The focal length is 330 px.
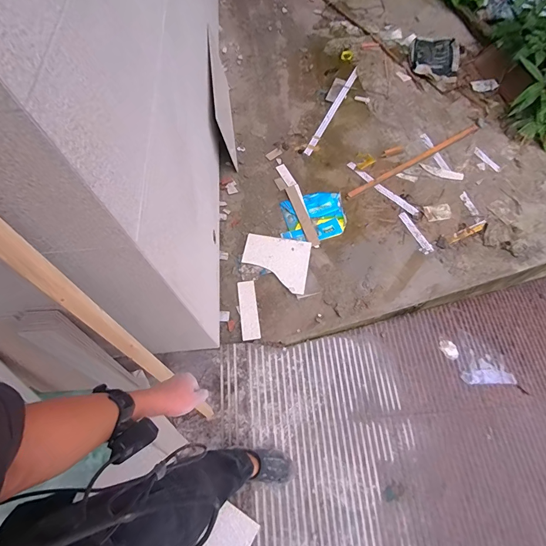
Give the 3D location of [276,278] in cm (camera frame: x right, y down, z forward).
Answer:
(1.9, 2.8, 163.7)

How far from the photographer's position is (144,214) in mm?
714

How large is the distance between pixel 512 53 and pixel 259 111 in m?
1.684

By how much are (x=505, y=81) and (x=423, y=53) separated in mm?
581

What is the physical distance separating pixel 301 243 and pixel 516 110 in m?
1.568

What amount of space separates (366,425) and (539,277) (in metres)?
1.483

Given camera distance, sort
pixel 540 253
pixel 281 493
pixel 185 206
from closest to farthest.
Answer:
pixel 185 206 → pixel 281 493 → pixel 540 253

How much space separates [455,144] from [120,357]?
2150 mm

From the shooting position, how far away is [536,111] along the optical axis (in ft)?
6.308

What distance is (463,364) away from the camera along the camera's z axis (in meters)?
1.630

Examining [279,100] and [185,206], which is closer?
[185,206]

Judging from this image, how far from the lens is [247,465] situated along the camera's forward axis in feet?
3.653

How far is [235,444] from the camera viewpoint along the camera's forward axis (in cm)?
126.5

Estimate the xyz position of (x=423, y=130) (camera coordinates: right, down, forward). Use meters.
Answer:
(0.932, -0.884, 2.040)

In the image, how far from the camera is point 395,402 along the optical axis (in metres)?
1.458

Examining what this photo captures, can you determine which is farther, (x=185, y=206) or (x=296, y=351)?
(x=296, y=351)

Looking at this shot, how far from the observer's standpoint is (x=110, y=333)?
0.707m

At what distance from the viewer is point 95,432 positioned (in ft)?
1.354

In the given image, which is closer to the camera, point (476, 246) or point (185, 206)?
point (185, 206)

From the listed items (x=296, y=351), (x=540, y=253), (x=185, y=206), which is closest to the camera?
(x=185, y=206)

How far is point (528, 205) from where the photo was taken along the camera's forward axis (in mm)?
1801

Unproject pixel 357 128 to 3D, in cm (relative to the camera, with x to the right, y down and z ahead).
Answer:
(53.6, -91.0, 207.4)

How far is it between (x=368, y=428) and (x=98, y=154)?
138.7 centimetres
